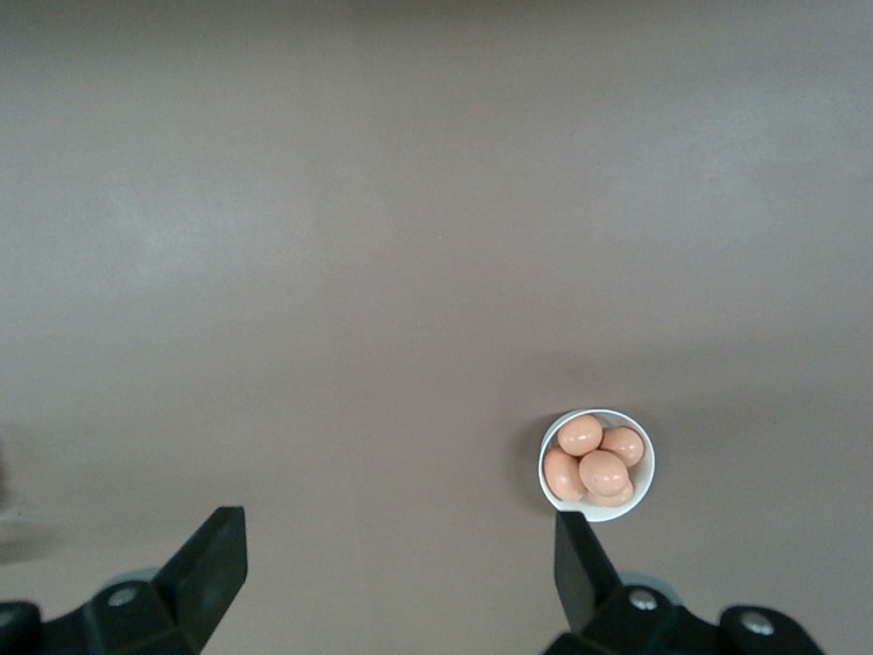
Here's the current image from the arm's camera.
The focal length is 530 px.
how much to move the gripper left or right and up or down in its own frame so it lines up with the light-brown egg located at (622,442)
right 19.9 cm, down 9.7 cm

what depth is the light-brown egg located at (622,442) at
around 53.2 cm

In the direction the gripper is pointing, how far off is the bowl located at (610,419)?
around 38.1 cm

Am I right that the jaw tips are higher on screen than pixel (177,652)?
yes

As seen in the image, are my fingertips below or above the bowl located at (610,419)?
below

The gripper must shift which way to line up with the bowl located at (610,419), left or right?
right

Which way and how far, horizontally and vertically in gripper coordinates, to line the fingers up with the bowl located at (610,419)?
right 19.3 cm, down 7.9 cm

